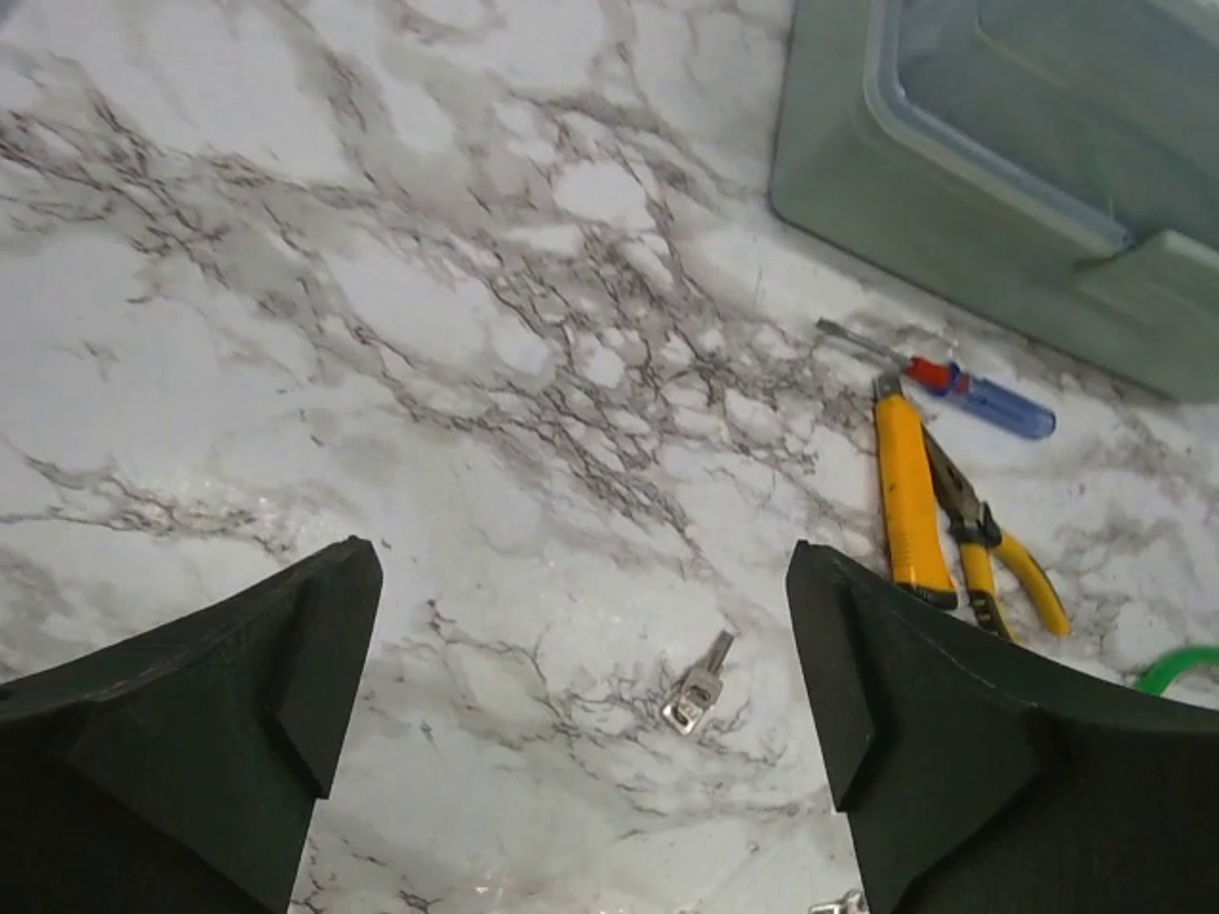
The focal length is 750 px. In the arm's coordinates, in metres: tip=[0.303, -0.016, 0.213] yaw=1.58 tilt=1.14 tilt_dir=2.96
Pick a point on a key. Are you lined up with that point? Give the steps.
Key: at (698, 684)
Spot straight below the gripper: (423, 603)
Gap right in the picture: about 0.138 m
Gap up in the picture: about -0.037 m
Picture right, in the arm's axes = (cos(yaw), sin(yaw)) = (cos(1.58), sin(1.58)) = (-0.009, 1.000)
Picture up, in the arm's axes = (-sin(yaw), cos(yaw)) = (-1.000, -0.009)
Move = gap right * picture right + gap up * picture up = 0.138 * (-0.009, 1.000) + (-0.037) * (-1.000, -0.009) = (0.036, 0.138) m
Goal = tip + move = (0.303, -0.016) + (0.036, 0.138) = (0.339, 0.122) m
Length of the move = sqrt(0.036^2 + 0.138^2) = 0.143 m
Lined up (within 0.02 m)? 0.143 >= 0.02, so no
